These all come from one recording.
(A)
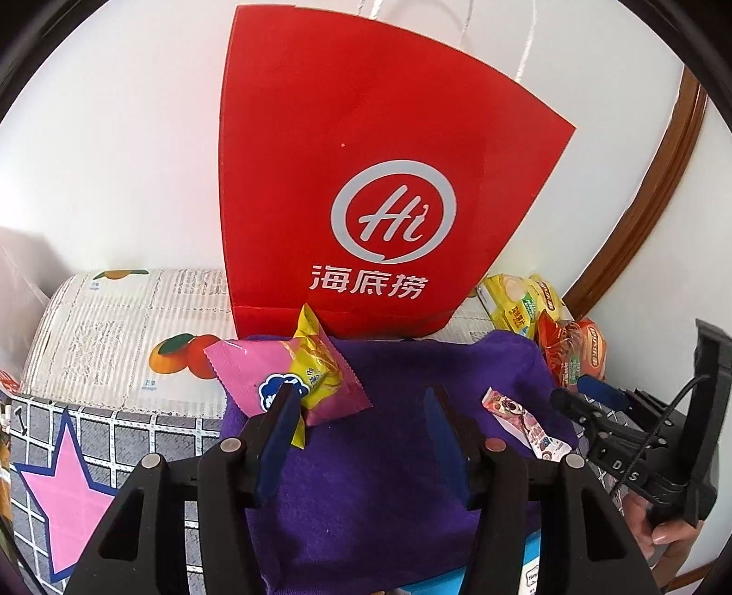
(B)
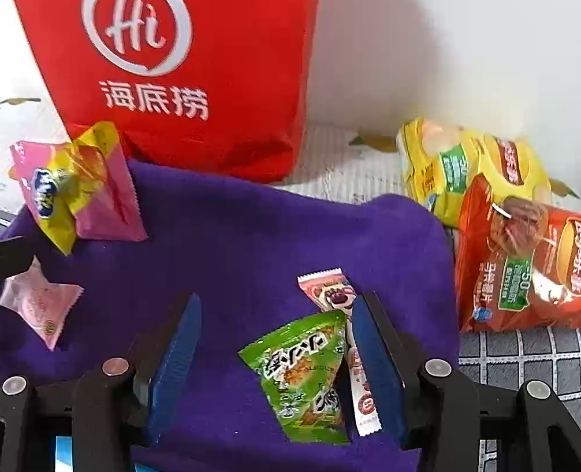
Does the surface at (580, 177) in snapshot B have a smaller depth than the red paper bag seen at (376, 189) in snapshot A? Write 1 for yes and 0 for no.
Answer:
0
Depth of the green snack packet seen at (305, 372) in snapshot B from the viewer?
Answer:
187 millimeters.
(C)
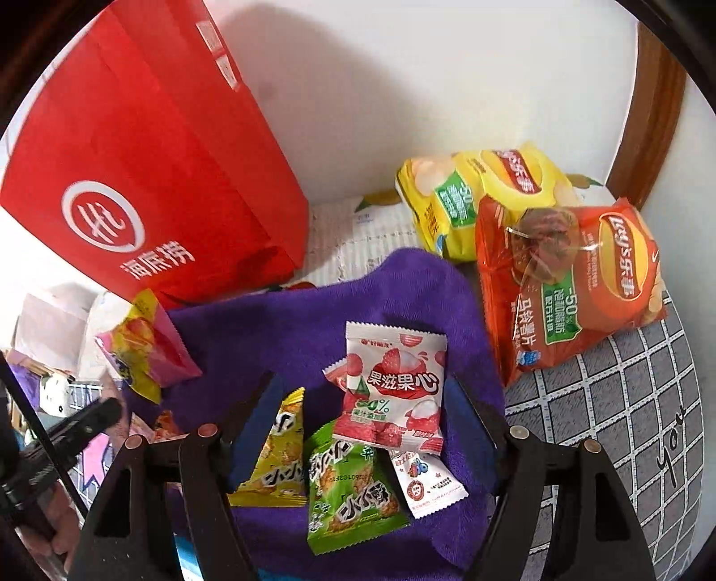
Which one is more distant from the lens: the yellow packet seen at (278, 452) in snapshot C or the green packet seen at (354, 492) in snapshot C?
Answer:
The yellow packet.
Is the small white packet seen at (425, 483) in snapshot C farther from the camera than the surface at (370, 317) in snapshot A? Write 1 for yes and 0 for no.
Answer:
0
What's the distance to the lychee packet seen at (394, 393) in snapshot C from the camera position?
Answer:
146 millimeters.
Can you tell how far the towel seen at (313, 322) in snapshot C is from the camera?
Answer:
205 millimeters.
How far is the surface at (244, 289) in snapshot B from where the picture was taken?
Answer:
257 millimeters.
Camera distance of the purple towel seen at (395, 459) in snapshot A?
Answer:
216 millimeters.
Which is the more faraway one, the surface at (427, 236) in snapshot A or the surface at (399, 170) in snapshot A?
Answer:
The surface at (427, 236) in snapshot A.
